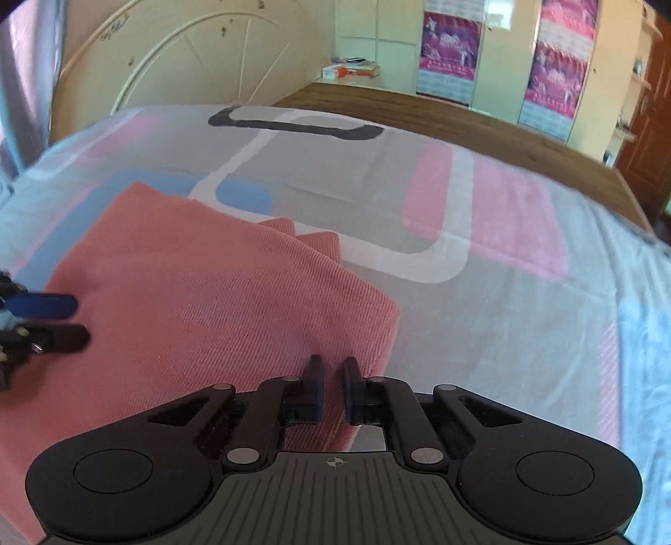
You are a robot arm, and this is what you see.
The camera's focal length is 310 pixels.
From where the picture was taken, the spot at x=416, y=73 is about 70.1 inches away.
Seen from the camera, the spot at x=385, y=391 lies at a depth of 3.4 inches.
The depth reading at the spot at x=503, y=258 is 8.3 inches.
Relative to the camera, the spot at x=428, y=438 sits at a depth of 2.4 inches.
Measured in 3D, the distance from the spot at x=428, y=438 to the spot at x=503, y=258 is 7.5 inches.
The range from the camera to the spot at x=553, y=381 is 5.9 inches.
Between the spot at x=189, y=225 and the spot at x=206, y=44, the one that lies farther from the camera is the spot at x=206, y=44.
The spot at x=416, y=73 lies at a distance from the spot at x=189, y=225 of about 90.1 inches.
